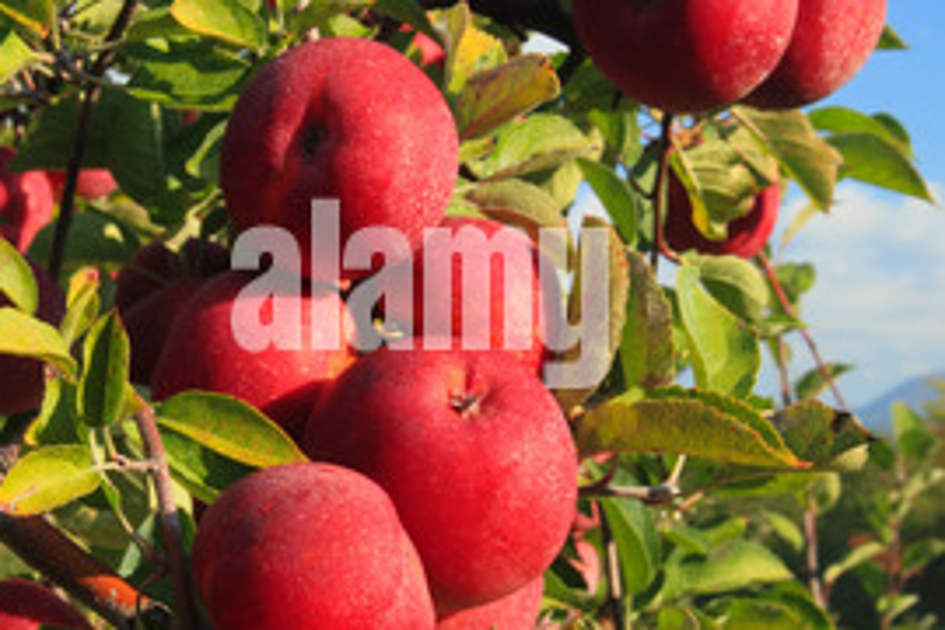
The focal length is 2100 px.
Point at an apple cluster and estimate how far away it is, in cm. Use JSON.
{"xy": [302, 530], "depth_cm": 52.2}
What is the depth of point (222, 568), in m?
0.531
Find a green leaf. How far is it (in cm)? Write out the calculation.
Location: (687, 428)
Opposite edges: (582, 418), (803, 463)
Size in pixels = sqrt((803 - 582)**2 + (463 - 418)**2) = 226 px
Physical size ~ 6.5 cm
Depth = focal length * physical size / size in pixels = 2100 * 6.5 / 226 = 60.4 cm
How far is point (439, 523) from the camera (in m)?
0.559
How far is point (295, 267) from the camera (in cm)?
60.6
